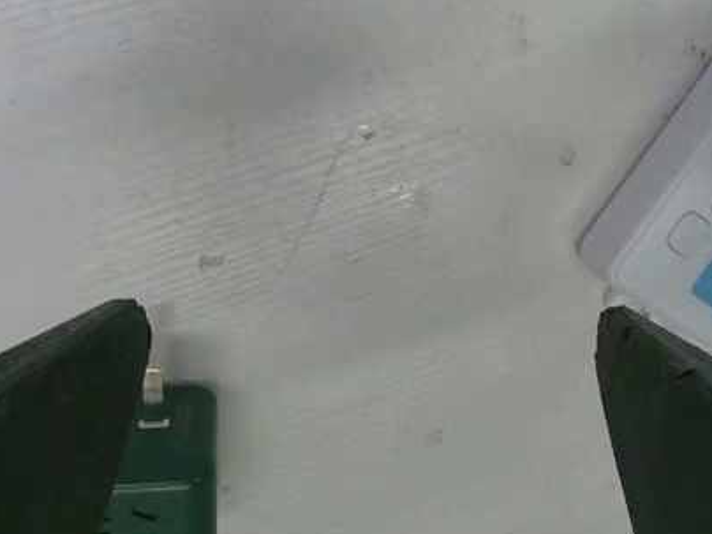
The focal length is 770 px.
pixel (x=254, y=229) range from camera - 10.8 inches
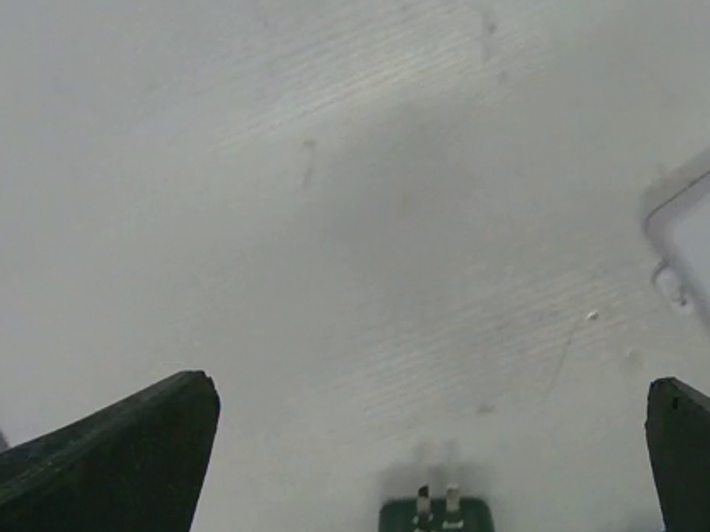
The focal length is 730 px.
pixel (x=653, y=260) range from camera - 13.5 inches
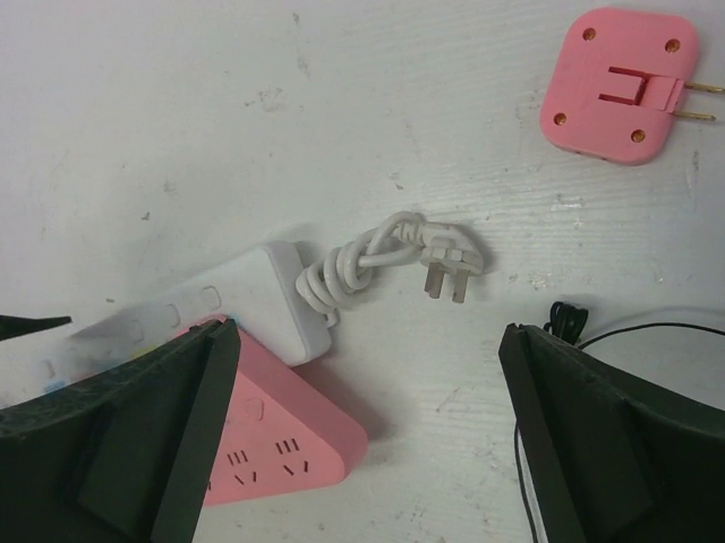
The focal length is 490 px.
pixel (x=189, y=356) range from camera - 4.5 inches
